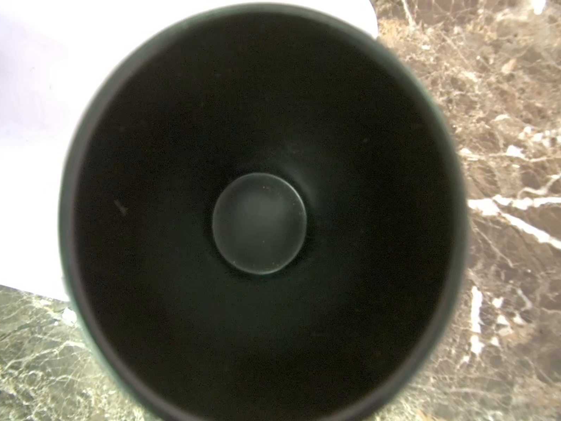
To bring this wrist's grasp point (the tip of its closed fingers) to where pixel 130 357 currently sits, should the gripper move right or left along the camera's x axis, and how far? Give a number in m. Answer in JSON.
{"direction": "left", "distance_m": 0.022}

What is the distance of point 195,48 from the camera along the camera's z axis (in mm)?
55

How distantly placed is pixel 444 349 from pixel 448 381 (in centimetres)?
1.9

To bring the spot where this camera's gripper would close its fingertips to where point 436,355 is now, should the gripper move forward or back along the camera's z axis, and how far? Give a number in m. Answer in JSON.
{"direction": "forward", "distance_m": 0.067}

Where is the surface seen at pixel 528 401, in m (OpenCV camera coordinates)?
(0.153, 0.112, 0.165)

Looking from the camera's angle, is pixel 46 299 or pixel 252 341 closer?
pixel 252 341

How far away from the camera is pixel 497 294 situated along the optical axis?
168 mm

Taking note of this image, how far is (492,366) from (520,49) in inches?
7.85

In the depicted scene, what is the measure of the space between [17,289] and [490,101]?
1.092 ft

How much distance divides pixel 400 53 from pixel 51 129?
0.241 m

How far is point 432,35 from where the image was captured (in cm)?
17.6

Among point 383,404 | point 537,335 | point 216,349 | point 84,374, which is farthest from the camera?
point 537,335

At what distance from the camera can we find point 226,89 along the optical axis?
72 millimetres

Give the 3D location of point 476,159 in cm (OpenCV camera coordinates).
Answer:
(12.9, -3.2, 17.3)

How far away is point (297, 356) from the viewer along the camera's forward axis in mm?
74

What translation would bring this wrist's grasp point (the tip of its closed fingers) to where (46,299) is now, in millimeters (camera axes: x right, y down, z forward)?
(-140, 4, 43)

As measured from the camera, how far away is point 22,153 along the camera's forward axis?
5.44 inches

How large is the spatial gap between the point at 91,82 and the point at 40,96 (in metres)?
0.035

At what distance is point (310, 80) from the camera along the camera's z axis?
0.071 meters

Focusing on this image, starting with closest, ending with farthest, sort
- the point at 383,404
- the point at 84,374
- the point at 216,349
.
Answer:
1. the point at 383,404
2. the point at 216,349
3. the point at 84,374

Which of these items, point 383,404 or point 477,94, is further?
point 477,94

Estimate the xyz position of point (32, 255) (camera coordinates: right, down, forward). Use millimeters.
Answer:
(-157, 27, 133)

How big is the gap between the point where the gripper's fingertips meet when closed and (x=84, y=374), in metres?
0.130

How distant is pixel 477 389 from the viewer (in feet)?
0.532

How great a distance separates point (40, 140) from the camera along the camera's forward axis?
140 millimetres

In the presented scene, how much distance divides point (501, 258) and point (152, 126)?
0.703 ft
